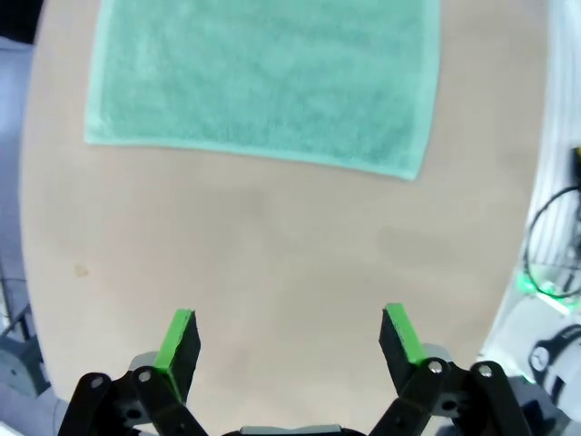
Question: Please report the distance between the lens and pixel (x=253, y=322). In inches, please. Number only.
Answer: 13.4

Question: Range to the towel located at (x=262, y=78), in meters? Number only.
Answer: 0.280

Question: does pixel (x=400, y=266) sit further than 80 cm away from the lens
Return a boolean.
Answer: false

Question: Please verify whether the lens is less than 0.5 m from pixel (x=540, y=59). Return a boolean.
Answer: true

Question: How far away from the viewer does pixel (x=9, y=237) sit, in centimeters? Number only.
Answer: 127.9

